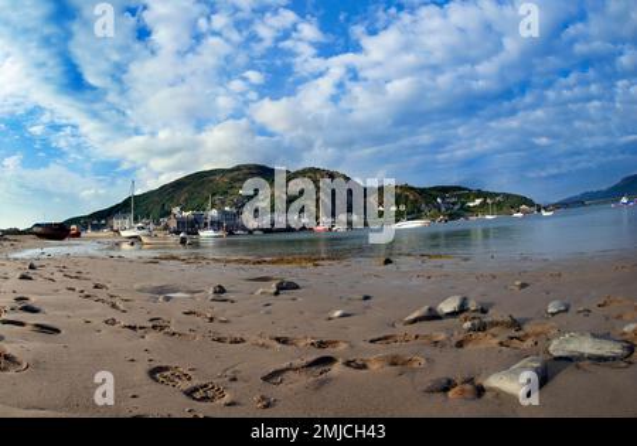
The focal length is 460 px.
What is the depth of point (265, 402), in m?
5.379
